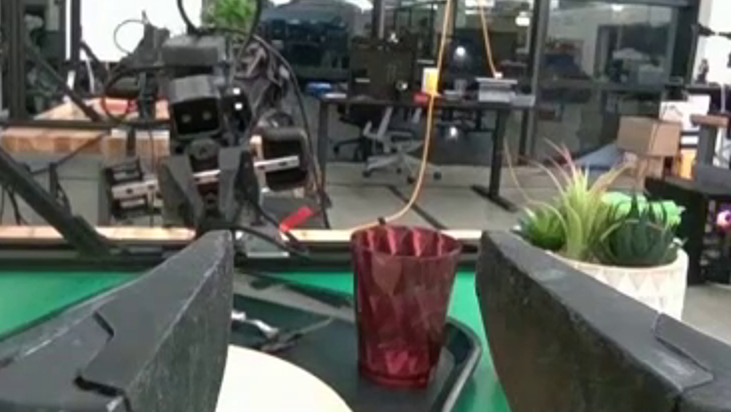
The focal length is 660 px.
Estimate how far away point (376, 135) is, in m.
4.31
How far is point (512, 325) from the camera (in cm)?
9.2
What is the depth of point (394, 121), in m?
4.38
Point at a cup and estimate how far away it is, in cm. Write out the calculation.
Location: (396, 273)
Endpoints: (406, 229), (406, 387)
Size in pixels = 387 - 229 = 158 px
Physical size ~ 13.0 cm
Depth = focal length * physical size / size in pixels = 660 * 13.0 / 158 = 54.3 cm
